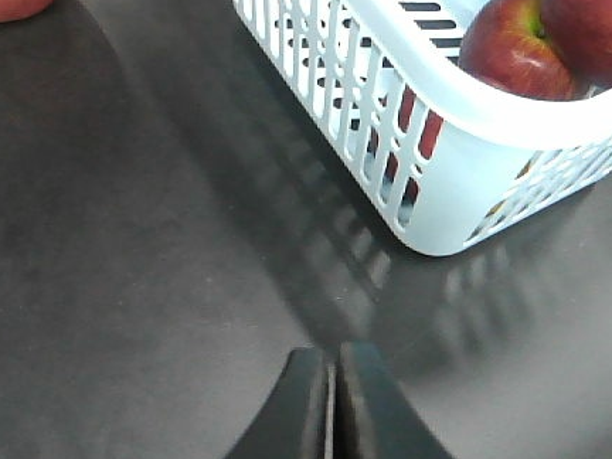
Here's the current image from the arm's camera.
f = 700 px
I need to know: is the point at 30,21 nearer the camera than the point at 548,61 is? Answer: no
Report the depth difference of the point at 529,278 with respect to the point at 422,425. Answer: Roughly 0.276 m farther from the camera.
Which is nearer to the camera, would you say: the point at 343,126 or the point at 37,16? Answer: the point at 343,126
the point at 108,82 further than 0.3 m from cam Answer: yes
